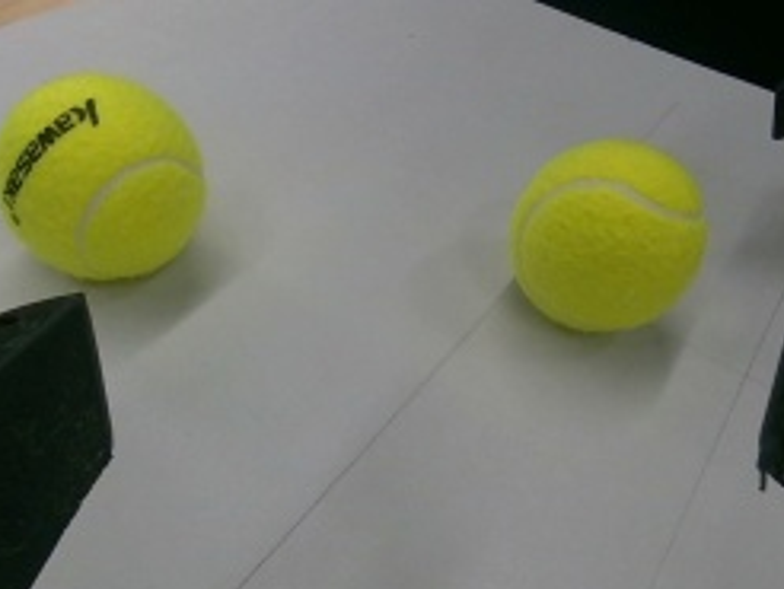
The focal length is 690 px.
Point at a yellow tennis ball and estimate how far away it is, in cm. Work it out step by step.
Pixel: (97, 167)
Opposite edges: (98, 74), (98, 278)
Size in pixels = 278 - 74 = 204 px
Physical size ≈ 6.2 cm
Distance from the camera = focal length × physical size / size in pixels = 690 × 6.2 / 204 = 21.0 cm
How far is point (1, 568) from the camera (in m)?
0.071
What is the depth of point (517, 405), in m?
0.236
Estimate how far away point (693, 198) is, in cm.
22.4
